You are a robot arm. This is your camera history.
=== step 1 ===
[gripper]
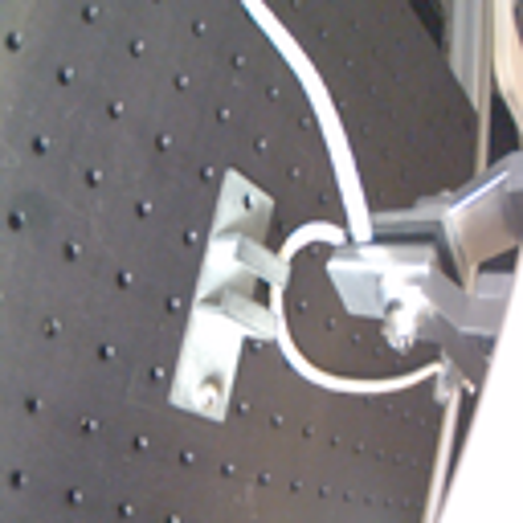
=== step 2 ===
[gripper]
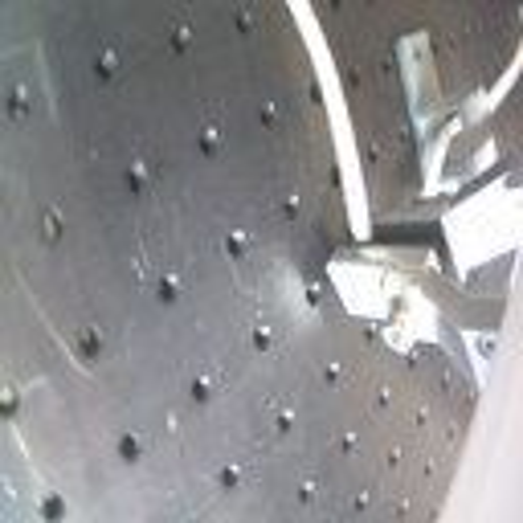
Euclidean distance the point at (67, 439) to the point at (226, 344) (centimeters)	5.1
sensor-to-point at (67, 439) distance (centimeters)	10.1
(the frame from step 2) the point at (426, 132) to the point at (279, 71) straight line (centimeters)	8.9
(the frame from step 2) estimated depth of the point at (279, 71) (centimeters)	14.3
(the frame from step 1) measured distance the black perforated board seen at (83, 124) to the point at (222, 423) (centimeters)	12.3
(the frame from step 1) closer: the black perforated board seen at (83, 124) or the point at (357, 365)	black perforated board seen at (83, 124)
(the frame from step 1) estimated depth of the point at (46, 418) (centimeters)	15.8
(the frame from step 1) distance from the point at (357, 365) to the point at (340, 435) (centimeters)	3.5
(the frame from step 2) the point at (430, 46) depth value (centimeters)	20.5
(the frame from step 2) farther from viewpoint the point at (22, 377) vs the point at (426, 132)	point at (426, 132)
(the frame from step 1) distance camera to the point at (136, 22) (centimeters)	18.1
